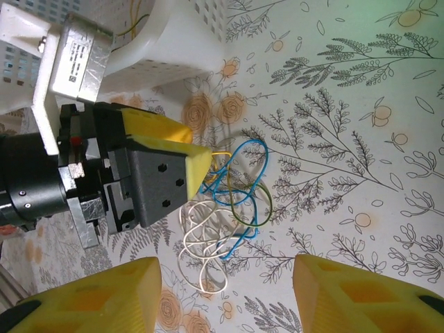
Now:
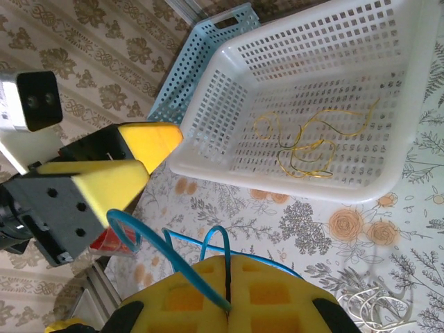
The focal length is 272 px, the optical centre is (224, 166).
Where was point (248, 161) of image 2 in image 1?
hidden
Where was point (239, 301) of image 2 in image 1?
on the gripper
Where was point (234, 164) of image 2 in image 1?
hidden
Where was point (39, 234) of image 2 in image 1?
moved
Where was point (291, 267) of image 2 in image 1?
hidden
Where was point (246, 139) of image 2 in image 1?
hidden
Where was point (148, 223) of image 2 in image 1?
hidden
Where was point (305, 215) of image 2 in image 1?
hidden
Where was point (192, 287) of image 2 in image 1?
on the gripper
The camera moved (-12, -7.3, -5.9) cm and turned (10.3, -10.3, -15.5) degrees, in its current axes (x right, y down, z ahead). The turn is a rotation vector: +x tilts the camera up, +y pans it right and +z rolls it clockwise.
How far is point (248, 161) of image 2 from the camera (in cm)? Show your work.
Match in image 1: hidden, so can't triangulate
Depth ≈ 48.5 cm
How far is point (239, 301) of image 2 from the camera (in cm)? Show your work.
Match in image 1: it moves with the camera, so can't triangulate
Depth ≈ 6.3 cm
